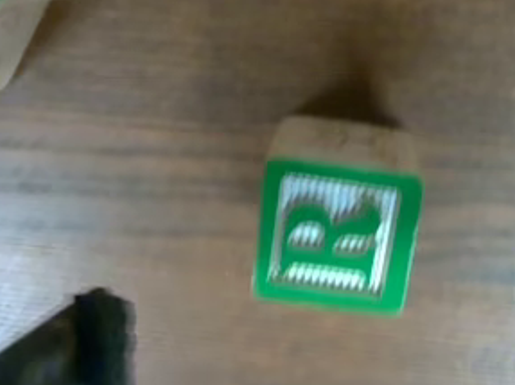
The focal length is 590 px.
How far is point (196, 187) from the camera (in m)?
0.143
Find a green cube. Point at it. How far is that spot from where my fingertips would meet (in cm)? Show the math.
Where the fingertips would meet: at (334, 318), depth ≈ 9.5 cm
Green cube: at (341, 192), depth ≈ 11.0 cm
Forward = object depth - fingertip depth = 11.0 - 9.5 = 1.5 cm
Right of the fingertips ≈ 0.1 cm
Down from the fingertips ≈ -1.9 cm
Distance = sqrt(forward^2 + right^2 + down^2) = sqrt(1.5^2 + 0.1^2 + (-1.9)^2) = 2.4 cm
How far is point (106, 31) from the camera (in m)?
0.135
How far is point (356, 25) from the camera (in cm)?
13.3
